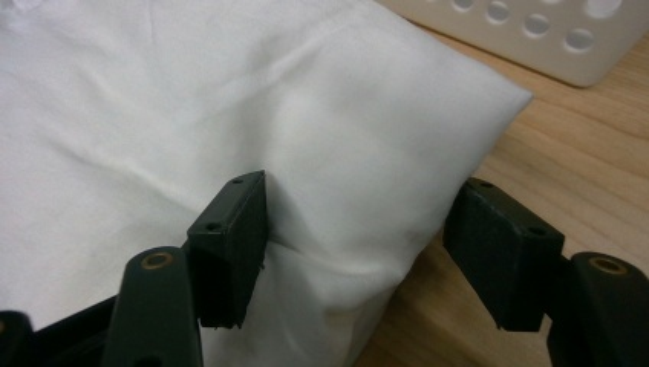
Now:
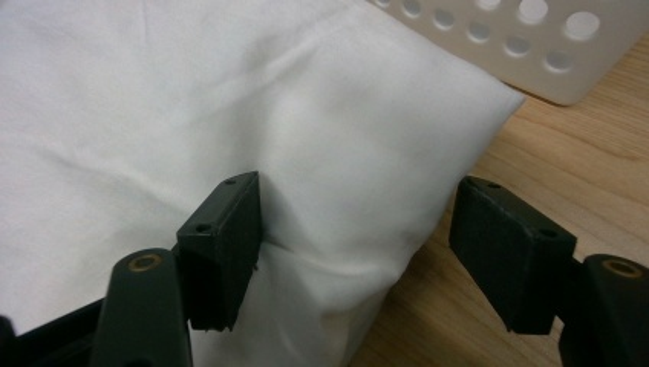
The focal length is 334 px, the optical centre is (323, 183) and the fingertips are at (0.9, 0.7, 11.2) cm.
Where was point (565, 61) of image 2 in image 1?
[585, 41]
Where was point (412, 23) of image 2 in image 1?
[428, 10]
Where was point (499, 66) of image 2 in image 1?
[517, 47]
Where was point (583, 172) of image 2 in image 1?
[601, 152]
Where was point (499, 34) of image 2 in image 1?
[518, 14]
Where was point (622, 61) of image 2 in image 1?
[640, 44]
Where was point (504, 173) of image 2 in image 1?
[521, 154]
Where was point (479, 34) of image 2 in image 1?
[498, 15]
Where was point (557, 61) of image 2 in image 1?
[577, 41]
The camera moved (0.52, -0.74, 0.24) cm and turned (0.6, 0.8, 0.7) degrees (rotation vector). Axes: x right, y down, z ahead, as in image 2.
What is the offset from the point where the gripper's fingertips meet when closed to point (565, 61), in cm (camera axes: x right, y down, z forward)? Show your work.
Match in image 1: (585, 41)
Lens distortion: small
With the camera's turn undone = (585, 41) rotated by (-0.6, -0.8, -0.7) degrees = (575, 43)
Shift in y = 43 - 61 = -18 px
Pixels from centre = 43 - 183 = -140 px
Depth = (focal length * move down - pixels from centre * move ahead) / shift = (334 * (-0.74) - (-140) * 0.24) / (-18) = (-247.16 - (-33.6)) / (-18) = -213.56 / (-18) = 11.9 cm
Right of the camera = (x - centre x) * depth / focal length = (565 - 323) * 11.9 / 334 = 8.6 cm
Down from the camera = (y - centre y) * depth / focal length = (61 - 183) * 11.9 / 334 = -4.3 cm
Offset = (right, down, depth) - fingertips = (8.6, -4.3, 11.9) - (0.9, 0.7, 11.2) = (7.7, -5.0, 0.7) cm
Would closing now pinch that exact spot? no
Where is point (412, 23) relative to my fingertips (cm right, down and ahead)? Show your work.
Match in image 1: (428, 10)
Lens distortion: small
With the camera's turn undone = (428, 10) rotated by (-0.6, -0.8, -0.7) degrees = (420, 14)
Shift in y = 14 - 23 = -9 px, too small to triangulate
Depth: about 15.1 cm
Right of the camera = (x - centre x) * depth / focal length = (412 - 323) * 15.1 / 334 = 4.0 cm
Down from the camera = (y - centre y) * depth / focal length = (23 - 183) * 15.1 / 334 = -7.2 cm
Offset = (right, down, depth) - fingertips = (4.0, -7.2, 15.1) - (0.9, 0.7, 11.2) = (3.1, -7.9, 3.9) cm
Would closing now pinch that exact spot? no
